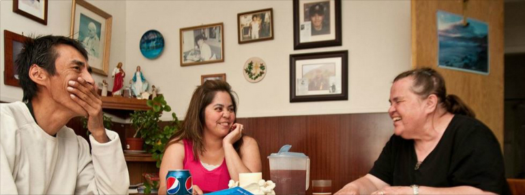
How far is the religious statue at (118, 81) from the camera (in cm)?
362.5
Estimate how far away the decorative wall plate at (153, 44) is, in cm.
392.4
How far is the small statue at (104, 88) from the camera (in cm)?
345.9
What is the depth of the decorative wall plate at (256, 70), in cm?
357.8
